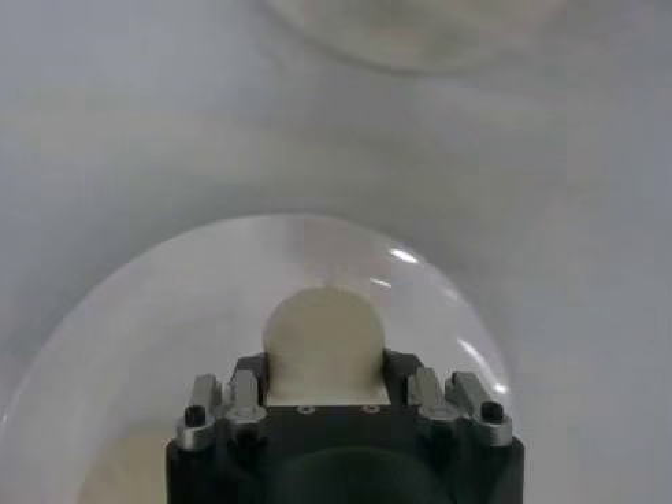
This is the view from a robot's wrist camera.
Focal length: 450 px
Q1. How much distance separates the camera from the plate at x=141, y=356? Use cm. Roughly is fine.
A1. Close to 26 cm.

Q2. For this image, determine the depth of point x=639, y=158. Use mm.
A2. Looks like 395 mm.

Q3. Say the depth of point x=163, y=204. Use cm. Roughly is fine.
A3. Looks like 27 cm.

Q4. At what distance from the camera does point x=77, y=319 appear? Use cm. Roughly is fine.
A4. I'd say 24 cm.

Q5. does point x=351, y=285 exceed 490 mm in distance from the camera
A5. no

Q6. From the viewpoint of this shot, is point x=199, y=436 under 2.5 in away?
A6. no

